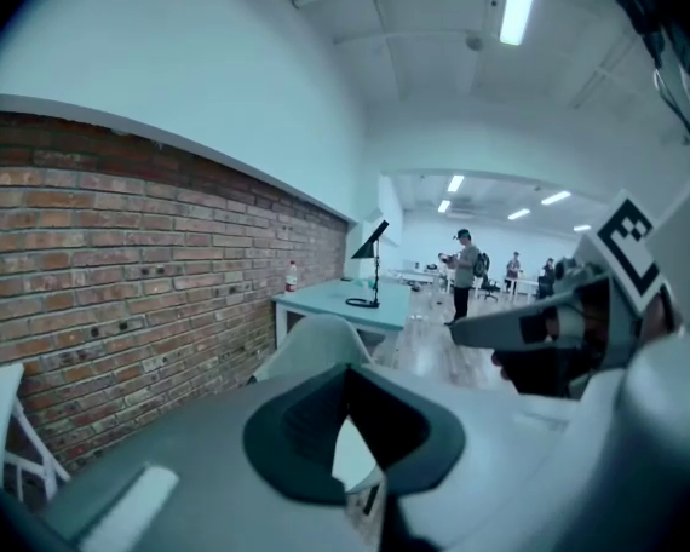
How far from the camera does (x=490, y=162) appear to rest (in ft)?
4.919

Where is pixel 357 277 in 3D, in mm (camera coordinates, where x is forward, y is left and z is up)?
(2167, -152, -21)

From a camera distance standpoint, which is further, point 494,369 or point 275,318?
point 494,369

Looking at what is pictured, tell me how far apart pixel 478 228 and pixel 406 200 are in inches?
98.02

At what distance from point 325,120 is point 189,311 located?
5.008 ft

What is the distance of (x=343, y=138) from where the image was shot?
57.62 inches

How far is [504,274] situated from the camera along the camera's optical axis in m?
4.732

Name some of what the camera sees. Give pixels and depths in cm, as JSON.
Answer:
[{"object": "chair", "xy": [314, 346], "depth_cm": 73.8}]

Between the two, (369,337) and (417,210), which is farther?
(417,210)

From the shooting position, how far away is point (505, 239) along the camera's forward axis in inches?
181.00

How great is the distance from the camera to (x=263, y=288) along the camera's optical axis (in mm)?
1029

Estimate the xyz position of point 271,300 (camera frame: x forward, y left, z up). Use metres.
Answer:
(1.108, 0.467, -0.159)

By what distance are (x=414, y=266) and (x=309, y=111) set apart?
3805 mm

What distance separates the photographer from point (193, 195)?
22.45 inches

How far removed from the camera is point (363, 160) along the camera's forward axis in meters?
2.064

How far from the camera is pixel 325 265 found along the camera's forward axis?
174.0cm

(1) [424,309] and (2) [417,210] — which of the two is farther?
(2) [417,210]

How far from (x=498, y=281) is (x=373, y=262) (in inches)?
193.05
